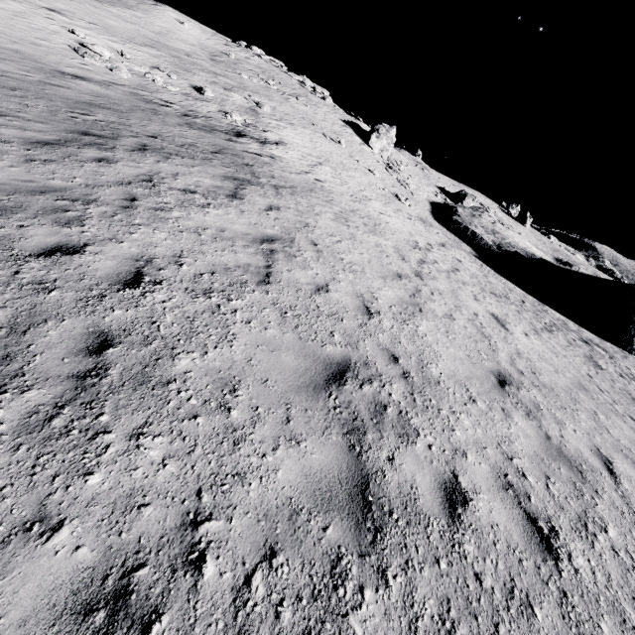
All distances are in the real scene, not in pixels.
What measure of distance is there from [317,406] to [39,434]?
254 centimetres

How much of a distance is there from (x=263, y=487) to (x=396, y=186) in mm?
32860

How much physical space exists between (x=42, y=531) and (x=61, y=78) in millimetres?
16607

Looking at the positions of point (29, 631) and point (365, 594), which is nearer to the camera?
point (29, 631)

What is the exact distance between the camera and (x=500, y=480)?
12.9ft

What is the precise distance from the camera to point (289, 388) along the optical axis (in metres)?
3.85

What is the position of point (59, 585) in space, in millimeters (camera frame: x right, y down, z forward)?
(-1503, 1561, 1847)

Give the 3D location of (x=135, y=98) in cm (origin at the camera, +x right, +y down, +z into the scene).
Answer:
(-826, -992, 1440)

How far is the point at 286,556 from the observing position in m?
2.39

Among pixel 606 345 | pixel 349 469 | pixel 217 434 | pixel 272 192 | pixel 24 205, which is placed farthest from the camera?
pixel 606 345

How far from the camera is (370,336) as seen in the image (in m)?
5.66

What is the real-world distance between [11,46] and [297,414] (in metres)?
19.4

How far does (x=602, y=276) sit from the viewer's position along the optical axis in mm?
57312

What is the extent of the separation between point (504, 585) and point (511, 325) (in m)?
9.85

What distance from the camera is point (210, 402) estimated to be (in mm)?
3270

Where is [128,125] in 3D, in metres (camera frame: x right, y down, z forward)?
(-6.12, -6.21, 10.27)

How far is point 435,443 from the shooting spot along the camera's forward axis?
4023 mm

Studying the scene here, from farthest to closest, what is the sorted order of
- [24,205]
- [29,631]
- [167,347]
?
[24,205]
[167,347]
[29,631]

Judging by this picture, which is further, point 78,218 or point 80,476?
point 78,218

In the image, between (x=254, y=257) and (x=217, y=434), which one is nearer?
(x=217, y=434)

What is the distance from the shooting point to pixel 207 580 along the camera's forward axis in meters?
2.11

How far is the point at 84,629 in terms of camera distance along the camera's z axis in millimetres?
1747

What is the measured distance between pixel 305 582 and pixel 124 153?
9716mm
